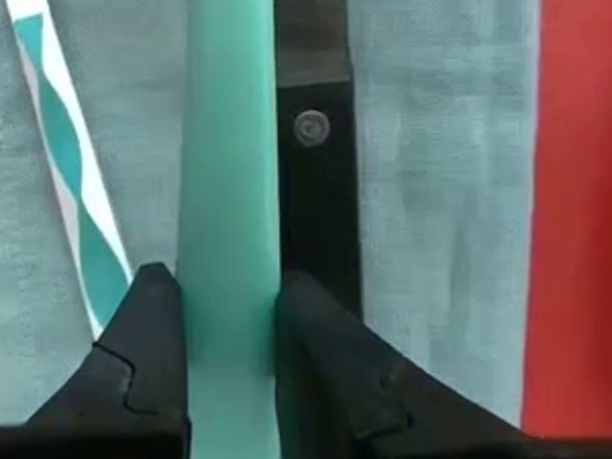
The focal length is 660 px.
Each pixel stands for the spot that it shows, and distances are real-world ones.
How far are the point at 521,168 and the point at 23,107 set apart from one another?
0.333 ft

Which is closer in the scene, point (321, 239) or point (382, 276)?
point (321, 239)

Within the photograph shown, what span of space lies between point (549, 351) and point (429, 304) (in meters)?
0.032

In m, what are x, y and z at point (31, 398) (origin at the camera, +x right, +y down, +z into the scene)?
(-0.061, 0.038, 0.142)

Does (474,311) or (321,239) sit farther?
(474,311)

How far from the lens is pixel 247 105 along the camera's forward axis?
88 mm

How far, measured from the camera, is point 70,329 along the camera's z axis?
5.46 inches

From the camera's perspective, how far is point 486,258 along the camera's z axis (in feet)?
0.495

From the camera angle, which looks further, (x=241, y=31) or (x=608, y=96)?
(x=608, y=96)

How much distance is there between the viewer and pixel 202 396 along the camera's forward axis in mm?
97

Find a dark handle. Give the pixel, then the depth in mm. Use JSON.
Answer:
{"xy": [315, 94], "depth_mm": 118}

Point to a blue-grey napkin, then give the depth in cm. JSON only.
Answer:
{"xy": [439, 125], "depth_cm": 14.0}

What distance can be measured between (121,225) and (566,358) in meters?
0.106

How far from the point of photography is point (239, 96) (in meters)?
0.087

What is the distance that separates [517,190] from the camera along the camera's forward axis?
0.145m

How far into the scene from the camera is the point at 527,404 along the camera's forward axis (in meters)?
0.168

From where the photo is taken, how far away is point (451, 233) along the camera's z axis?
14.9 cm

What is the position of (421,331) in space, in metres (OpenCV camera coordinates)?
(0.024, 0.022, 0.155)

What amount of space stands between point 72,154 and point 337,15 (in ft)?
0.189
